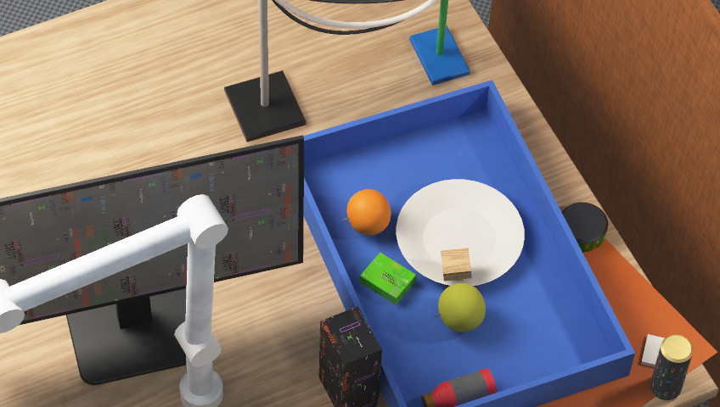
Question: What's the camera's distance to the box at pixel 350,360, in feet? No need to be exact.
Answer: 11 ft

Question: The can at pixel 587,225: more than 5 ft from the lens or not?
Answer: Yes

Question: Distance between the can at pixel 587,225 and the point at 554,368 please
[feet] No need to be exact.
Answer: 1 ft

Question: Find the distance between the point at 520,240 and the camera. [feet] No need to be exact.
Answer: 12 ft

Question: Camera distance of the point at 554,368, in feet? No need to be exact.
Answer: 12 ft

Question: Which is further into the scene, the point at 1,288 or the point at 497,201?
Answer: The point at 497,201

